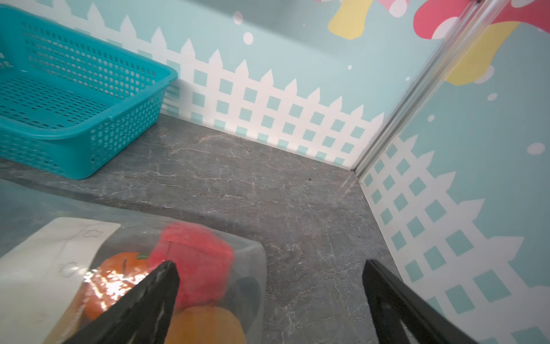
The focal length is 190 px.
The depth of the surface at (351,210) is 42.3 cm.
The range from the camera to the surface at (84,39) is 37.1 cm.
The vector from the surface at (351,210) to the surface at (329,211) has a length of 6.2 cm.
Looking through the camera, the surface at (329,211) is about 39.9 cm away.
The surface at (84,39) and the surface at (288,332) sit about 58.0 cm from each other.
